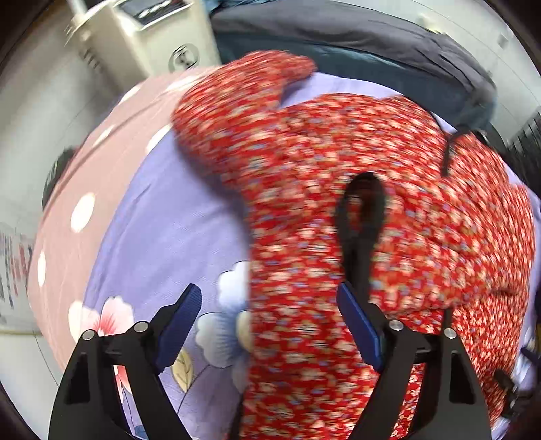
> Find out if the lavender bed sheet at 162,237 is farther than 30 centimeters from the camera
no
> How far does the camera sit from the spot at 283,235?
Roughly 18.7 centimeters.
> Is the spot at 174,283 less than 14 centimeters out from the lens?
no
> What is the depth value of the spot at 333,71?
It's roughly 73.4 centimeters from the lens.
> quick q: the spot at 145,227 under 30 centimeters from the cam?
yes
